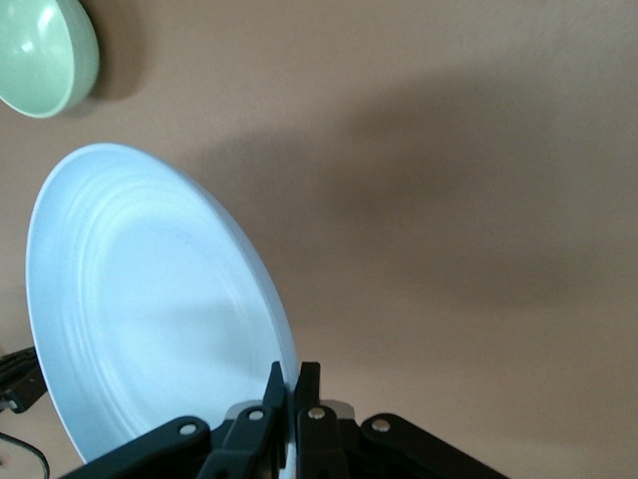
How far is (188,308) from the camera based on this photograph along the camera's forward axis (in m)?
0.201

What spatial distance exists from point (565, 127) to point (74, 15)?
1.378 ft

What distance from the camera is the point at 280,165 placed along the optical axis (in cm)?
37.2

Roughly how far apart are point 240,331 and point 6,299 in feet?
2.162

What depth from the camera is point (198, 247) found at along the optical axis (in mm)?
186

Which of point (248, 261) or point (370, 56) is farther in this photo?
point (370, 56)

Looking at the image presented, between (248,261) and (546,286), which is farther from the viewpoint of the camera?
(546,286)

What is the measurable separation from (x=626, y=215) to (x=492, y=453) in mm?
287

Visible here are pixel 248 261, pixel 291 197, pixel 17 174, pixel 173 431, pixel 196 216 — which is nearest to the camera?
pixel 173 431

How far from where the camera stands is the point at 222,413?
203mm

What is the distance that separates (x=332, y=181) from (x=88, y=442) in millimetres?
263

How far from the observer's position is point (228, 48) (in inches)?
13.59

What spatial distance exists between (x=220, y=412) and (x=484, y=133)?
26.7 cm

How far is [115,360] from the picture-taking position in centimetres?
23.2

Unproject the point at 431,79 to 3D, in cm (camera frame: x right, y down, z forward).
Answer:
(8.7, -12.3, 29.7)

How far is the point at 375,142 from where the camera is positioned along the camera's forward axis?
0.330 meters

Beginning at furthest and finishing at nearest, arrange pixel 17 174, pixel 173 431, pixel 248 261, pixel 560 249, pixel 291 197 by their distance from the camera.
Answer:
pixel 17 174 → pixel 291 197 → pixel 560 249 → pixel 248 261 → pixel 173 431

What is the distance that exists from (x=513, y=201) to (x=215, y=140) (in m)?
0.279

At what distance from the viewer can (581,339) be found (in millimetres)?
334

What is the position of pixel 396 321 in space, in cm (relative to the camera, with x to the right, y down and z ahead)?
(7.9, 8.4, 39.6)

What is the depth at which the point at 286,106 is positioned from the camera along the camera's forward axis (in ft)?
1.140

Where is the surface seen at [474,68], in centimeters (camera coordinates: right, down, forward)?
(11.5, -12.6, 28.4)

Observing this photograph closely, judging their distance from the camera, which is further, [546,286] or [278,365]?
[546,286]
